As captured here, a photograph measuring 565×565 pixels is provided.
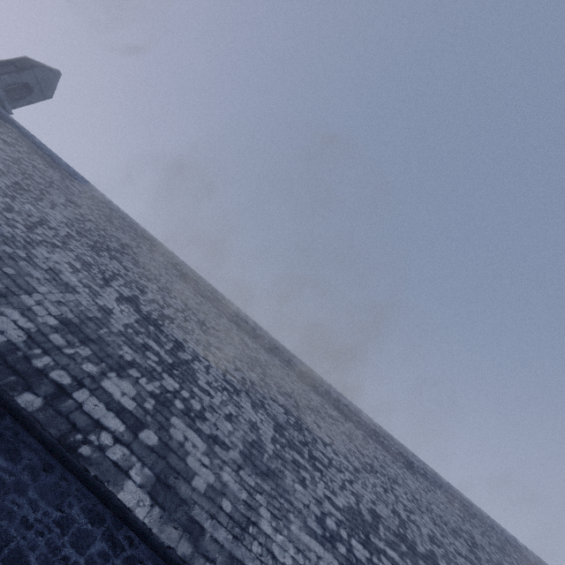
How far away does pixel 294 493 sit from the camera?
252 inches

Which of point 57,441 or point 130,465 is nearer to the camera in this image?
point 57,441

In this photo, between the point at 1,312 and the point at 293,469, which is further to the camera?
the point at 293,469

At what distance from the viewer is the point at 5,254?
21.5ft

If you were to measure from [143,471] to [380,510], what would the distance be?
6.77 metres

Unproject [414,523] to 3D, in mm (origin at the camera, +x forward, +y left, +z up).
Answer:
(8383, -3916, -7165)

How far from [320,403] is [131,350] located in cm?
756

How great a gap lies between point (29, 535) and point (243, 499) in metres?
3.20

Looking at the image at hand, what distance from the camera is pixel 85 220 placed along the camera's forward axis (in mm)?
10570

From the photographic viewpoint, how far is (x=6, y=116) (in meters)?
13.9

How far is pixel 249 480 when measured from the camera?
5.88 meters

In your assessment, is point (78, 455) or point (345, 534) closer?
point (78, 455)

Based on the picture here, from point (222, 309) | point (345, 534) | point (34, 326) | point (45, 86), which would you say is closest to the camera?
point (34, 326)

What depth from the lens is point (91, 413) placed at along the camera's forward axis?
16.0 feet

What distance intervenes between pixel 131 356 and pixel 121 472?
2642 millimetres

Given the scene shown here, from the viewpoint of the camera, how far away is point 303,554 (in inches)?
207

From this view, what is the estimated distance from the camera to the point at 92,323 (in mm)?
6539

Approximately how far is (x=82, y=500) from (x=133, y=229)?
11.2m

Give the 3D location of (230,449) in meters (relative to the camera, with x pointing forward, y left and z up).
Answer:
(6.23, 1.14, -3.69)

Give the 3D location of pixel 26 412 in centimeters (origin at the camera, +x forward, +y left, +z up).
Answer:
(424, 385, -196)

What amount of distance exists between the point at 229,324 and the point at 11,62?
1835cm

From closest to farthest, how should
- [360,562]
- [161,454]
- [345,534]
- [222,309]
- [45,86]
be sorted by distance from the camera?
[161,454] → [360,562] → [345,534] → [222,309] → [45,86]

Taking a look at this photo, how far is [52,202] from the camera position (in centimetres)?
998
